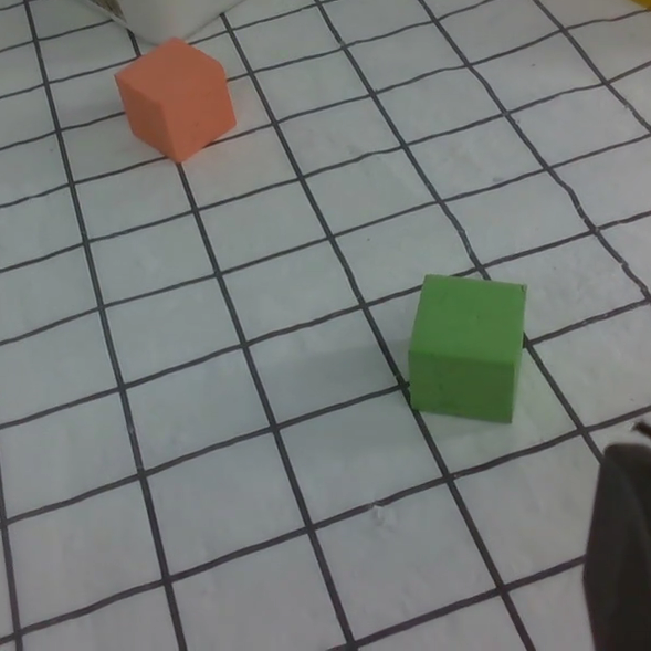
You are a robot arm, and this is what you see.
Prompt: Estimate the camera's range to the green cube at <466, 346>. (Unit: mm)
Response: Roughly 321 mm from the viewpoint.

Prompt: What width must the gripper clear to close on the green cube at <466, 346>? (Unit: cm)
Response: It measures about 3.5 cm.

